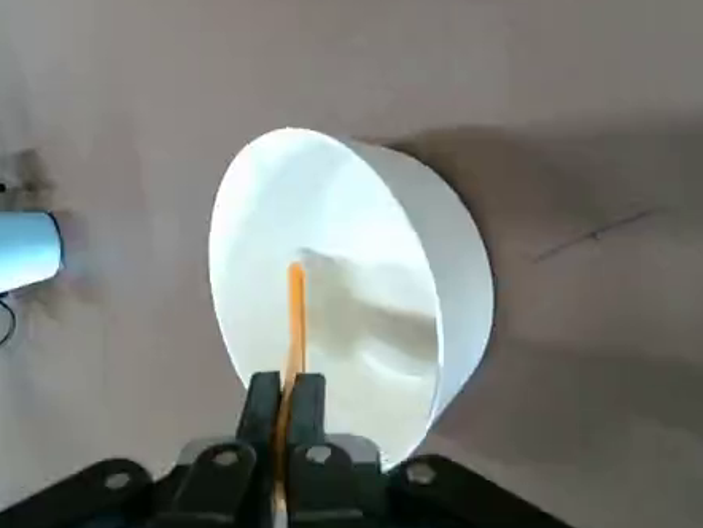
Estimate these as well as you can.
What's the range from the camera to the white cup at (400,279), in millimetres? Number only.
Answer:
225
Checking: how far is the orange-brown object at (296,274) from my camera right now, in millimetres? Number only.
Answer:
242
